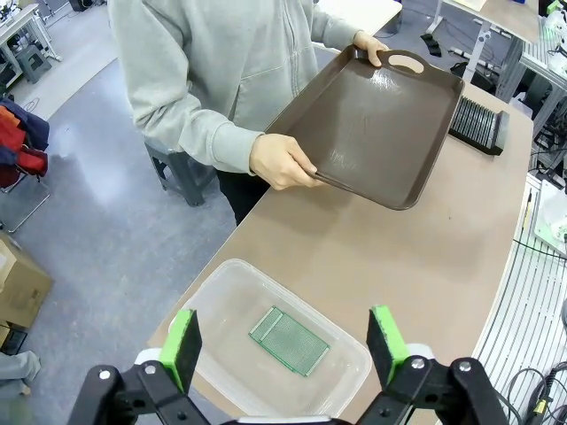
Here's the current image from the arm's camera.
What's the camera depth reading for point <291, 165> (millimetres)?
474 millimeters

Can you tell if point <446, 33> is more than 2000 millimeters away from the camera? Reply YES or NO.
YES

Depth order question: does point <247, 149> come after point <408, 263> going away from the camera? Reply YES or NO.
NO

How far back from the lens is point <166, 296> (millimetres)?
1556 millimeters

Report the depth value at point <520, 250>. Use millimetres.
776 millimeters

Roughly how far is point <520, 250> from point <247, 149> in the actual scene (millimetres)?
849 millimeters

